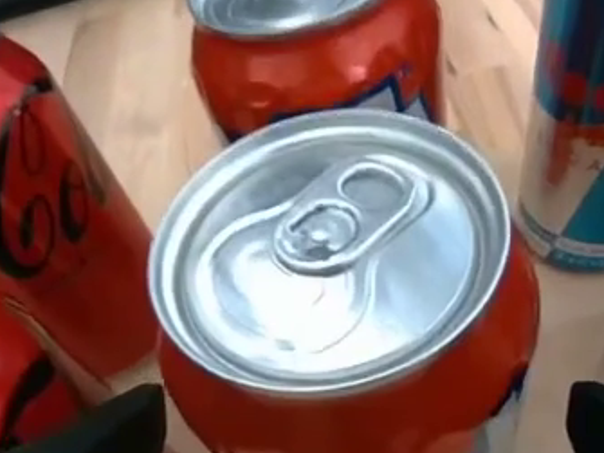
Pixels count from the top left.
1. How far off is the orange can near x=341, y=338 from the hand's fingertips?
3.1 centimetres
